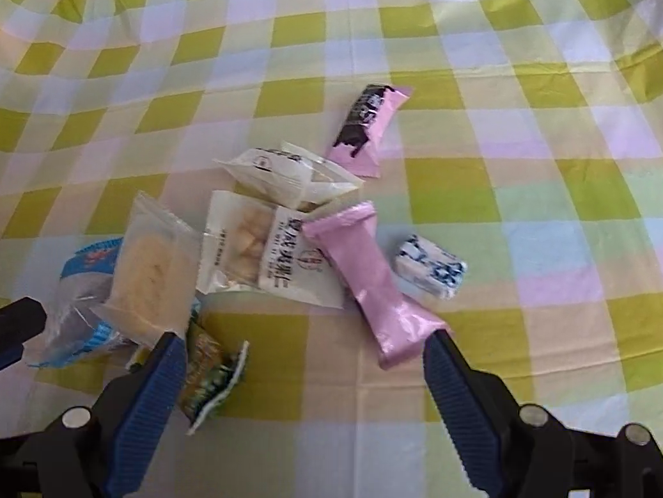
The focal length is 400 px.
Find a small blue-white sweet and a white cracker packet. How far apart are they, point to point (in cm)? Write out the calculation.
Small blue-white sweet: at (422, 262), depth ≈ 19.3 cm
White cracker packet: at (256, 245), depth ≈ 20.8 cm
Offset in the image plane ≈ 8.6 cm
Depth offset = 20.8 - 19.3 = 1.5 cm
Total distance = √(offset in the image plane² + depth offset²) = √(8.6² + 1.5²) = 8.7 cm
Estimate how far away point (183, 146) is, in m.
0.299
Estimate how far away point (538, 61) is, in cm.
28.6
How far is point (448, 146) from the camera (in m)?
0.258
